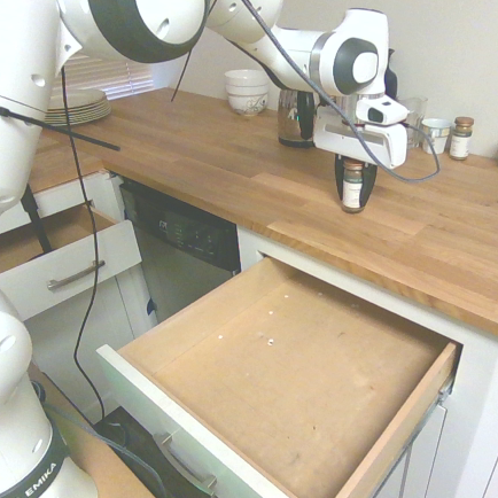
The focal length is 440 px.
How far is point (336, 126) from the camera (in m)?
0.856
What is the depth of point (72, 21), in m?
0.375
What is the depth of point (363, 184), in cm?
86.6
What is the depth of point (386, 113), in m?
0.756
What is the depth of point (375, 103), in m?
0.772
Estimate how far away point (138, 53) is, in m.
0.374
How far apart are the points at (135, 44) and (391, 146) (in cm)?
50.8
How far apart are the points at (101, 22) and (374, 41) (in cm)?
48.8
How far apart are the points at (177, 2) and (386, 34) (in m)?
0.481
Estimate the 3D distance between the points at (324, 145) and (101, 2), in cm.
58.7
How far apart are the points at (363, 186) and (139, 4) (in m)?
0.586
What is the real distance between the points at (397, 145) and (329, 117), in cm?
15.6
